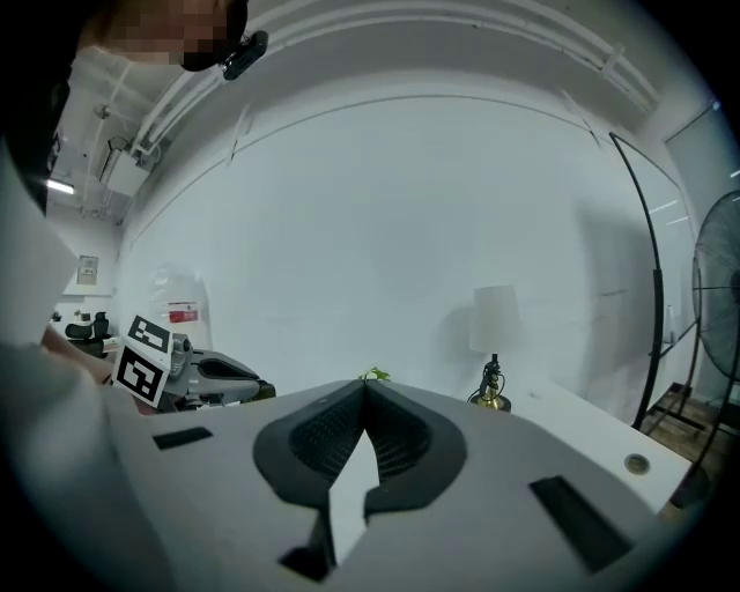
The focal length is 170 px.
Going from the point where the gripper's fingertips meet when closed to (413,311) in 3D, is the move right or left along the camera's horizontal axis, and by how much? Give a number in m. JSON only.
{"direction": "right", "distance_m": 0.155}

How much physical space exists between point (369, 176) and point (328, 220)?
0.829 feet

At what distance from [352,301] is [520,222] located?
2.388 ft

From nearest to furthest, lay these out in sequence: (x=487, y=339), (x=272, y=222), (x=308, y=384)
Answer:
(x=487, y=339) → (x=308, y=384) → (x=272, y=222)

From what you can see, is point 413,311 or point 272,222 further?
point 272,222

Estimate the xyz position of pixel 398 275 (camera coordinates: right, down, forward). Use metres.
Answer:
(0.098, -0.058, 0.610)

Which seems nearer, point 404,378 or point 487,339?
point 487,339

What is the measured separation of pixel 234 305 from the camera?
753mm

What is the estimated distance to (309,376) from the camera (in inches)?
25.81

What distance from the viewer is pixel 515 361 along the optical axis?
1.683 ft

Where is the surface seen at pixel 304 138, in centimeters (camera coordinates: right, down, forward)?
(-36.0, -84.2, 73.5)

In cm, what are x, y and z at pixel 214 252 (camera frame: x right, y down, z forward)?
(-91.2, -23.2, 80.6)

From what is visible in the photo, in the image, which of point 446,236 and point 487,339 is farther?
point 446,236

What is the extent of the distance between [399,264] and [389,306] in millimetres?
157

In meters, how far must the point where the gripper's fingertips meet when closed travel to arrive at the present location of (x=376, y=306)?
0.513

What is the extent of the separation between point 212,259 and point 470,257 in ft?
4.286

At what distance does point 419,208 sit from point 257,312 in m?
0.822

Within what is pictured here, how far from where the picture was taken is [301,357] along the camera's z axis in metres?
0.666

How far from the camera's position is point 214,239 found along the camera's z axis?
814mm

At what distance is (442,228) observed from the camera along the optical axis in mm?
587

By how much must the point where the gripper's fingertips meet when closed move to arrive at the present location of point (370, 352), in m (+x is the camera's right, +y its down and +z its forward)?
(0.007, 0.165, 0.508)

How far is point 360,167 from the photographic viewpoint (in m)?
0.661

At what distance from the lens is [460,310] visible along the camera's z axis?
1.847 ft

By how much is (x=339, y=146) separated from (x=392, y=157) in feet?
0.918

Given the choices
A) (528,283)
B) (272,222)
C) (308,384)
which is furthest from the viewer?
(272,222)

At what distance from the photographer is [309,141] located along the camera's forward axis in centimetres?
72.6

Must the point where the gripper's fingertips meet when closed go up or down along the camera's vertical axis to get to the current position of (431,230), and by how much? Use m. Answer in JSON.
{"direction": "up", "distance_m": 0.276}
